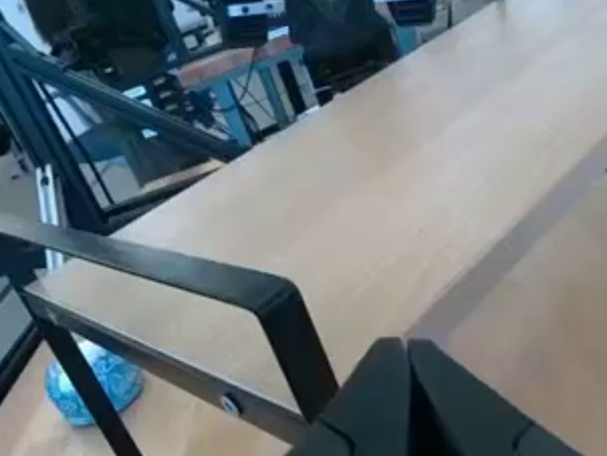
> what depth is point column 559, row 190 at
181 mm or so.
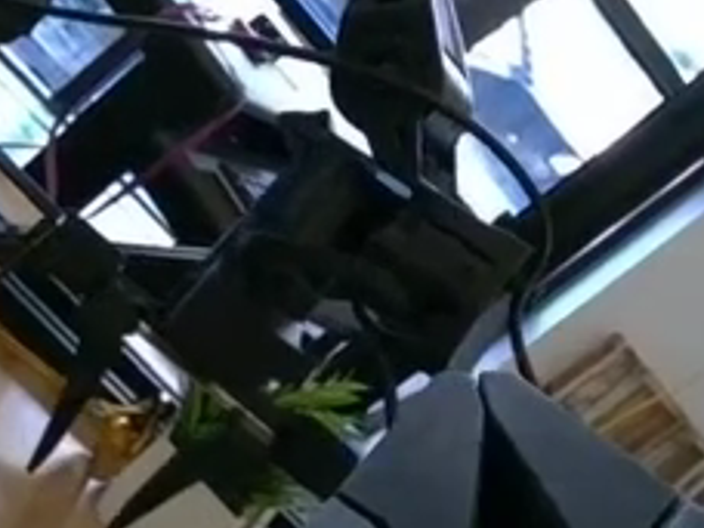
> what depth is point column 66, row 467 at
622 mm or so.
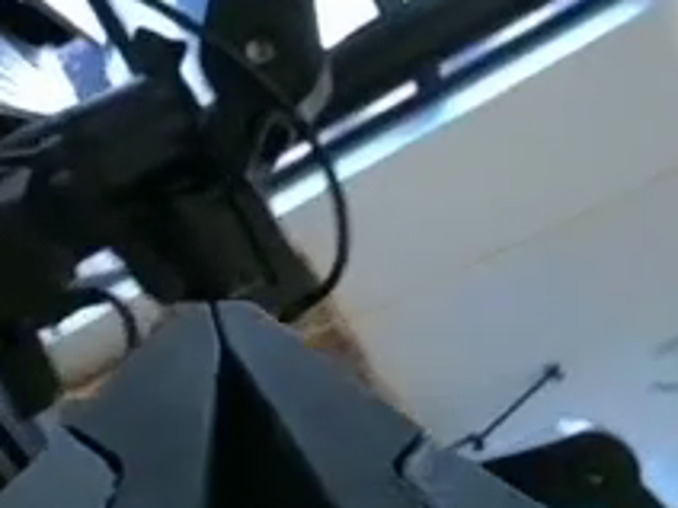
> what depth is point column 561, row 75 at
3558 mm or so.
